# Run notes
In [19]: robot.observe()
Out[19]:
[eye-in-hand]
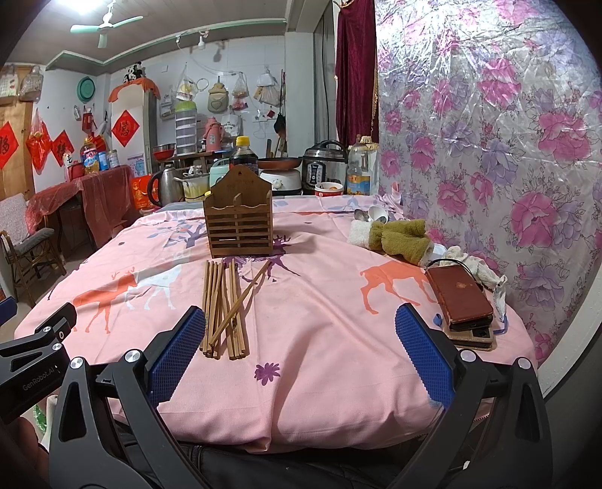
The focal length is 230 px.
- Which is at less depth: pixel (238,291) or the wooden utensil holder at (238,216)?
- Pixel (238,291).
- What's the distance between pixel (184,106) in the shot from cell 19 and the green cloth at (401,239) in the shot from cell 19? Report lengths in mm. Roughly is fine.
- 2461 mm.
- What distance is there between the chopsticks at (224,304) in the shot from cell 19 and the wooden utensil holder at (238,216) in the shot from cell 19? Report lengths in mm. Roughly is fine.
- 203 mm.
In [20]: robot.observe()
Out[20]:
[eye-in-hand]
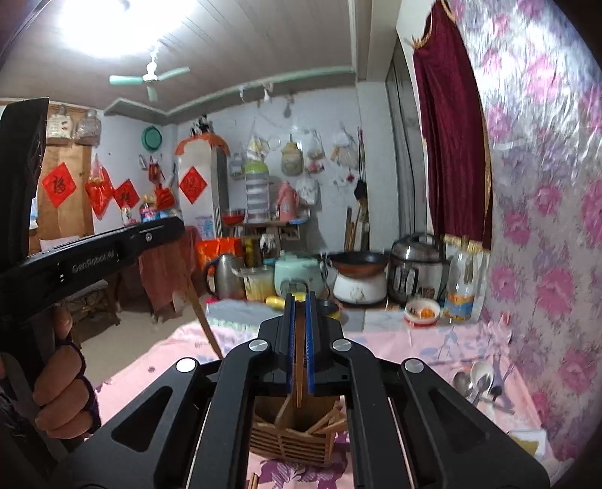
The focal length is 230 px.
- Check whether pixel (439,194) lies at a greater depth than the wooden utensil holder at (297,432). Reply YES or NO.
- YES.
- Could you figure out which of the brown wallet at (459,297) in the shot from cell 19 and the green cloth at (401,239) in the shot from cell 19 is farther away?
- The green cloth.
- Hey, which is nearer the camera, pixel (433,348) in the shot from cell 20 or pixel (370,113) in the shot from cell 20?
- Pixel (433,348) in the shot from cell 20.
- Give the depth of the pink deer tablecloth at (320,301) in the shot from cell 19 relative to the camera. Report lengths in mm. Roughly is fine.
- 354 mm.
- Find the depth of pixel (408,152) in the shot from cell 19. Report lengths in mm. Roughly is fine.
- 672 mm.
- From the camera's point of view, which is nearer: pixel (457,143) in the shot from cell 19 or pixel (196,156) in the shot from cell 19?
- Pixel (457,143) in the shot from cell 19.
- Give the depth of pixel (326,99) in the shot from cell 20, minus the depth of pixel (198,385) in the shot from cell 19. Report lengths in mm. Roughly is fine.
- 2053 mm.
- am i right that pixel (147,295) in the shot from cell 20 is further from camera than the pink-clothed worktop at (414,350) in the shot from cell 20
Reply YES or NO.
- YES.
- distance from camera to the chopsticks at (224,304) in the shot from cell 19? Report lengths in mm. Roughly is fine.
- 344 mm.
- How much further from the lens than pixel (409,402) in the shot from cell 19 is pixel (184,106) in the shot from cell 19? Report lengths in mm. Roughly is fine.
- 1711 mm.
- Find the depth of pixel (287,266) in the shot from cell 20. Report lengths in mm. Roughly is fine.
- 963 mm.
